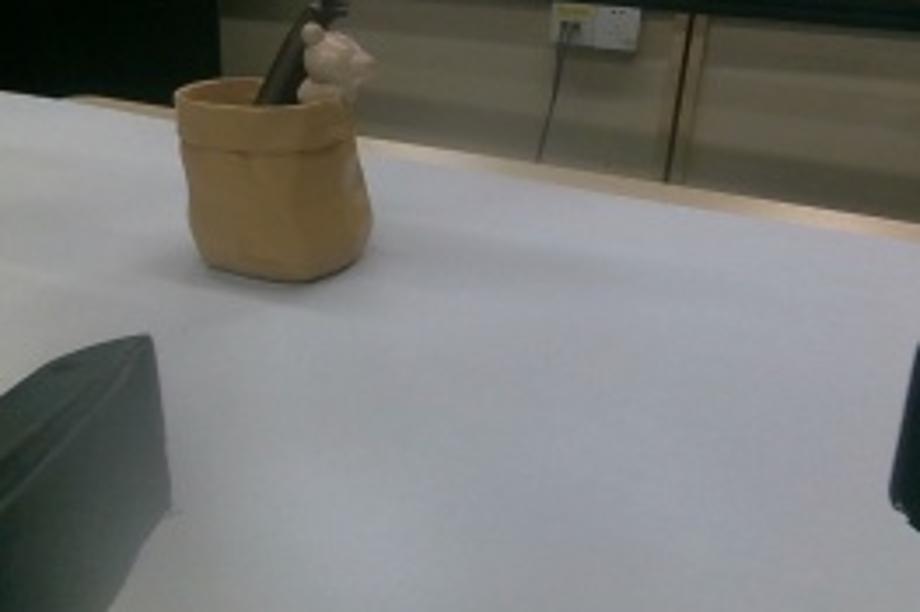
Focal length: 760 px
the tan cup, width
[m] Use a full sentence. The width across the tan cup works out to 0.075 m.
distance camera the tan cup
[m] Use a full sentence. As far as I can tell, the tan cup is 0.323 m from the camera.
